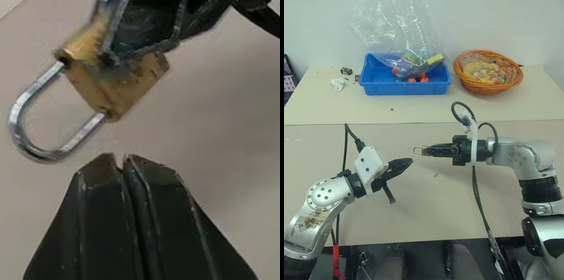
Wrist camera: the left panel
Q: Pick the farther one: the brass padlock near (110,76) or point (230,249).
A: The brass padlock near (110,76).
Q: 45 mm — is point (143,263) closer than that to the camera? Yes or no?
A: No.
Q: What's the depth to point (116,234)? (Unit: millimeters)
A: About 69 mm.
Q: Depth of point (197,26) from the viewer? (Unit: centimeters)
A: About 12.4 cm.
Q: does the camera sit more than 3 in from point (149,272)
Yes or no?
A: No.
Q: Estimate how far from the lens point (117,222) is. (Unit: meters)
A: About 0.071 m.
